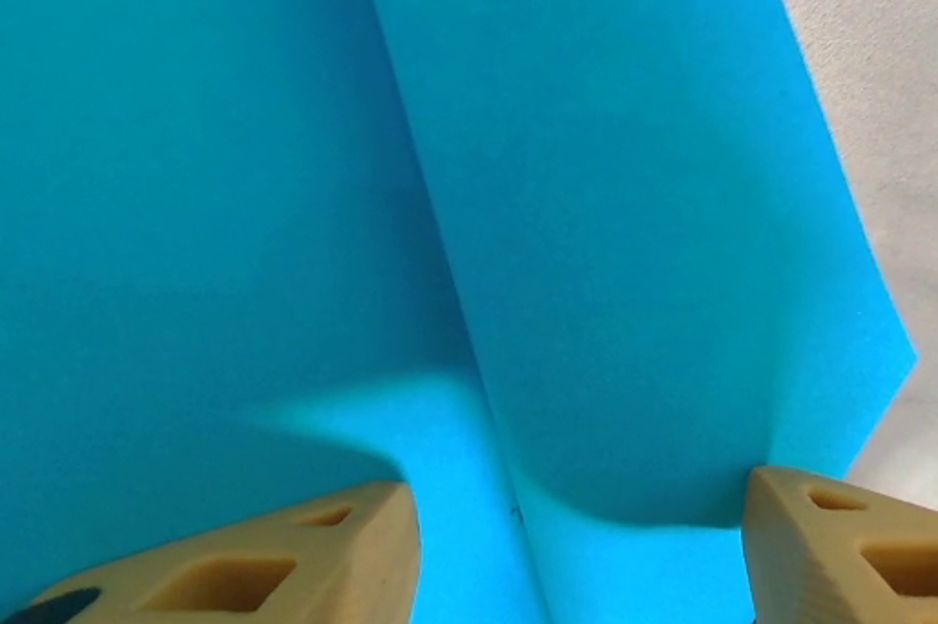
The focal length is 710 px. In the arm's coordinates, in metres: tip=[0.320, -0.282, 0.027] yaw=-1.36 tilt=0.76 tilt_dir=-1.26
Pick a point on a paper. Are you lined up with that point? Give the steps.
Paper: pixel (590, 174)
Spot straight below the gripper: (563, 496)
Offset right in the picture ≈ 0.004 m
Offset up in the picture ≈ 0.044 m
Picture right, in the arm's axes = (cos(yaw), sin(yaw)) = (cos(-1.36), sin(-1.36)) = (0.209, -0.978)
Picture up, in the arm's axes = (-sin(yaw), cos(yaw)) = (0.978, 0.209)
Move = offset right * picture right + offset up * picture up = 0.004 * (0.209, -0.978) + 0.044 * (0.978, 0.209) = (0.044, 0.005) m
Target = tip + move = (0.320, -0.282) + (0.044, 0.005) = (0.364, -0.277) m
Distance to move = sqrt(0.044^2 + 0.005^2) = 0.044 m
Lined up (within 0.02 m)? 0.044 >= 0.02, so no
